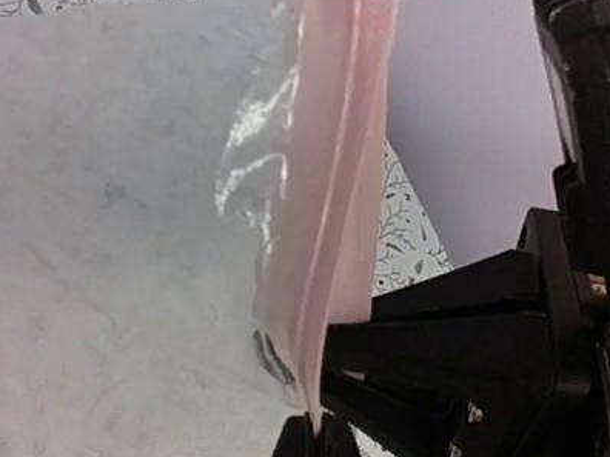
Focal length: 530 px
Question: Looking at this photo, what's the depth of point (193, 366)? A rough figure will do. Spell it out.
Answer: thirty-six centimetres

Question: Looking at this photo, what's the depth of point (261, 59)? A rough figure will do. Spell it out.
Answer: fifty-nine centimetres

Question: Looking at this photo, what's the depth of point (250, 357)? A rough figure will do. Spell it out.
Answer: forty centimetres

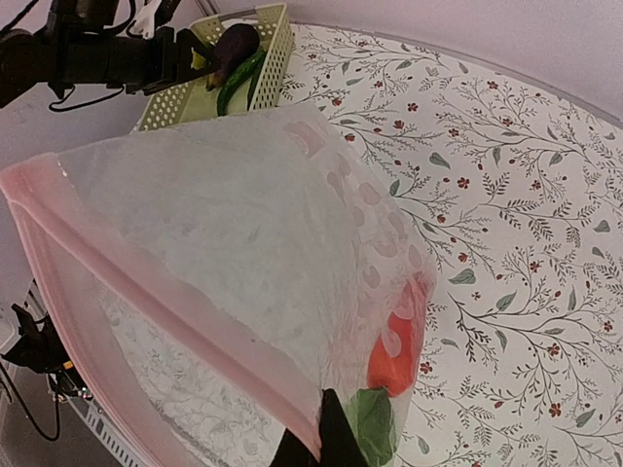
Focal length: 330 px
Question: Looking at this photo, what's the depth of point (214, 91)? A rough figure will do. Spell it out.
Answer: fifty-six centimetres

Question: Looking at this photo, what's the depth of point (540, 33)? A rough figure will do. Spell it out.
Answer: thirty-six centimetres

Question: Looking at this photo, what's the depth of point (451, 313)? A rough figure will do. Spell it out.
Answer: thirty-five centimetres

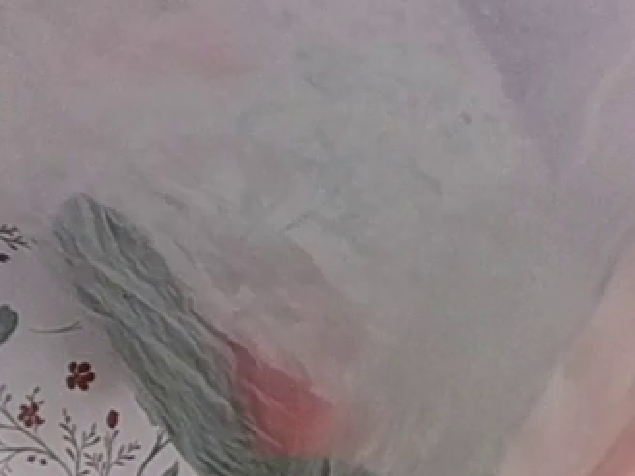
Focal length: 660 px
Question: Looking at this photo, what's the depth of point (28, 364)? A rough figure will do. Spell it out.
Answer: thirty-two centimetres

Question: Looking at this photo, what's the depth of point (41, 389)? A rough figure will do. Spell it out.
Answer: thirty-two centimetres

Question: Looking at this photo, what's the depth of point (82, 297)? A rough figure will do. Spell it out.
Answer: thirty-five centimetres

